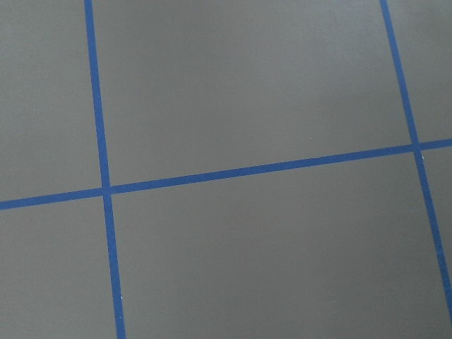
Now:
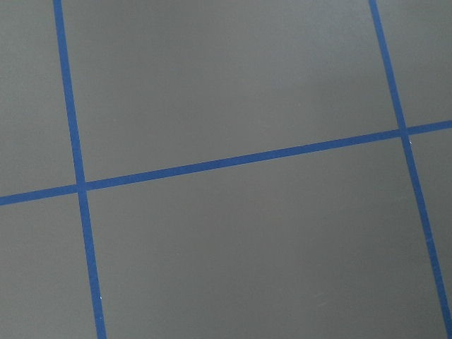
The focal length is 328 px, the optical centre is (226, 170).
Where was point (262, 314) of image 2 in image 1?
[276, 319]
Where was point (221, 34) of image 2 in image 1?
[243, 49]
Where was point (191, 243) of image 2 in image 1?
[209, 248]
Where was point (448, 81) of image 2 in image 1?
out of view
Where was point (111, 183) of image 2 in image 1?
[134, 187]
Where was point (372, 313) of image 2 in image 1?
[383, 322]
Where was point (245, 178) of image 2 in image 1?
[262, 187]
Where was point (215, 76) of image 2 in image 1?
[236, 89]
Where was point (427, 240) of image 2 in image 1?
[437, 252]
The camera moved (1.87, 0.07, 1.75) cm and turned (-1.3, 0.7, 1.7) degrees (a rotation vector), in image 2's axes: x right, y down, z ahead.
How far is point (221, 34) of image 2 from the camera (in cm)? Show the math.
Match in image 1: (243, 49)
Lens distortion: small
Corrected for the turn = (243, 49) rotated by (1.3, -0.7, -1.7) degrees = (235, 40)
Shift in x = 235 - 221 = 14 px
Pixels from centre = 235 - 226 = 9 px
Depth = (focal length * move right - pixels from centre * move ahead) / shift = (328 * 1.87 - 9 * 1.75) / 14 = (613.36 - 15.75) / 14 = 597.61 / 14 = 42.7 cm
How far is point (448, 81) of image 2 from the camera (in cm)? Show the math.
Match in image 1: out of view, so can't triangulate
Depth ≈ 43.0 cm
